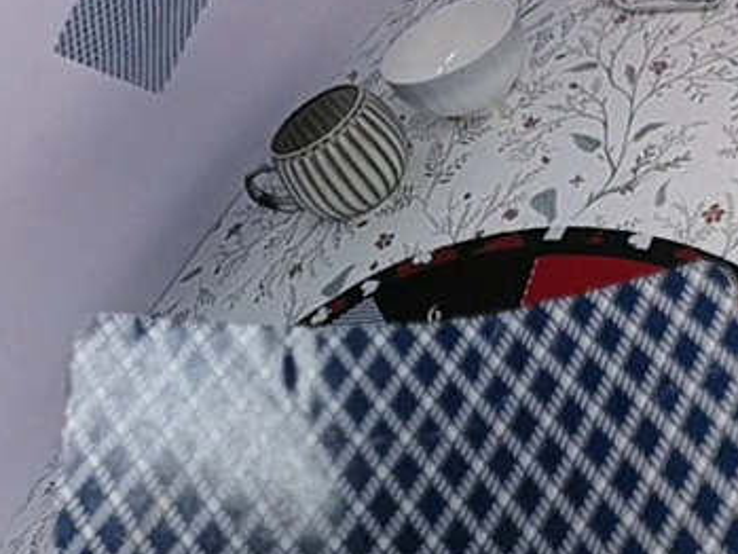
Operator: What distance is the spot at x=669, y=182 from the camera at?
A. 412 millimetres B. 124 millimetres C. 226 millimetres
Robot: A
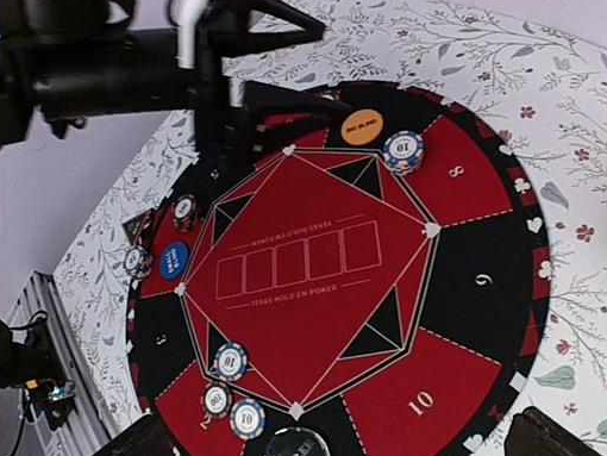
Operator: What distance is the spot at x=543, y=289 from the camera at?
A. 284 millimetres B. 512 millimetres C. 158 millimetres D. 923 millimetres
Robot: A
